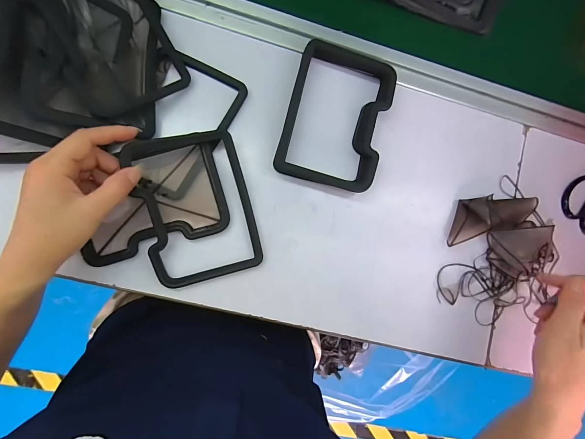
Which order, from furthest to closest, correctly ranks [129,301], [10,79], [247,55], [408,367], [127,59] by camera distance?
[408,367] → [129,301] → [247,55] → [127,59] → [10,79]

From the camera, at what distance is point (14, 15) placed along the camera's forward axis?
0.24m

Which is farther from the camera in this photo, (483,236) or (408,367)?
(408,367)

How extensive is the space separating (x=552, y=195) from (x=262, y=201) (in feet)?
1.20

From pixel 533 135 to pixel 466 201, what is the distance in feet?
0.43

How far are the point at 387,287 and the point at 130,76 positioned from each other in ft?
1.16

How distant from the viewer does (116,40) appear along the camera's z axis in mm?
290

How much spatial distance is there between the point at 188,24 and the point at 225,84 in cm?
7.5

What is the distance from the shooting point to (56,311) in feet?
3.28

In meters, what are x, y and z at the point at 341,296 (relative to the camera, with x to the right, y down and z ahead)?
(0.056, 0.087, 0.341)

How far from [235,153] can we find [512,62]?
0.84m

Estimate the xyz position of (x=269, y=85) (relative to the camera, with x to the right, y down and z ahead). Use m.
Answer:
(-0.026, -0.150, 0.334)

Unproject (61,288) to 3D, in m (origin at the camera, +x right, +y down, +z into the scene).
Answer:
(-0.764, 0.229, 1.003)

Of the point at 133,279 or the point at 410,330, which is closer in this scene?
the point at 133,279

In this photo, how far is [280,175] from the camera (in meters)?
0.33

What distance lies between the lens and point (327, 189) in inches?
13.41

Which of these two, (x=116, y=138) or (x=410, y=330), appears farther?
(x=410, y=330)

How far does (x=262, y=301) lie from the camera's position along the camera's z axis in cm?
32.5

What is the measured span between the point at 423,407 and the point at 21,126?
53.30 inches

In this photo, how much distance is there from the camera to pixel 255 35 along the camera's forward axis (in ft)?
1.11

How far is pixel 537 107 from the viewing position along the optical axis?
0.39m

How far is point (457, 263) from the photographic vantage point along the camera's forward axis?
35.8 cm

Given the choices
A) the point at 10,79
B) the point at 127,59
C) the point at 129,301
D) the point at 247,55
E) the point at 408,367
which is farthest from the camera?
the point at 408,367
